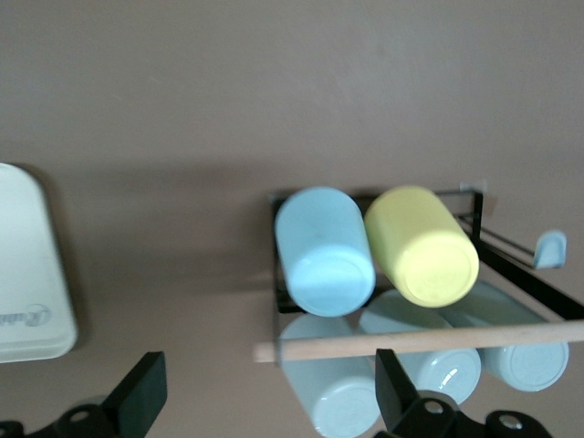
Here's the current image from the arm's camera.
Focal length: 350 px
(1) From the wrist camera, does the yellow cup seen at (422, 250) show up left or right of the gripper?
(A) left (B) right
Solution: B
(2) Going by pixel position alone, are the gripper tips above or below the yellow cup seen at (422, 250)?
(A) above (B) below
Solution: B
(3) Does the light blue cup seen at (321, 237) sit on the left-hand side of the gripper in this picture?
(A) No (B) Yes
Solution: A
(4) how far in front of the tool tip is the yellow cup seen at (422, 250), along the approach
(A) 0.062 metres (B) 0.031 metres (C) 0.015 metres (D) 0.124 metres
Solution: A
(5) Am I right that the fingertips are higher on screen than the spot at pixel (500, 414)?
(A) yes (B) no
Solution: A
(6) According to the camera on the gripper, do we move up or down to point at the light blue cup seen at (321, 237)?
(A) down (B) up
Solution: B
